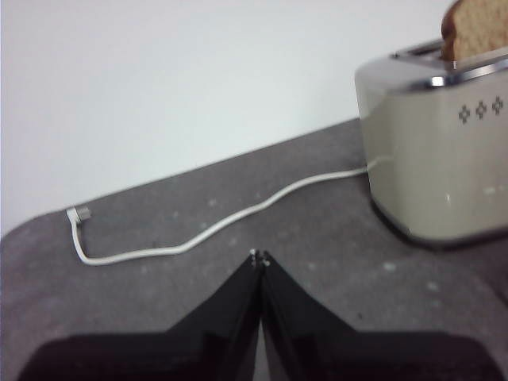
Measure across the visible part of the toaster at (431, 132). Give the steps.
Physical size ≈ 21.9 cm
Edges: (431, 41), (431, 242)
Size in the image = 242 − 41 = 201 px
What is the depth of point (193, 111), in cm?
72.8
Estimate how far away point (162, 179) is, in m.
0.764
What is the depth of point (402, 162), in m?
0.332
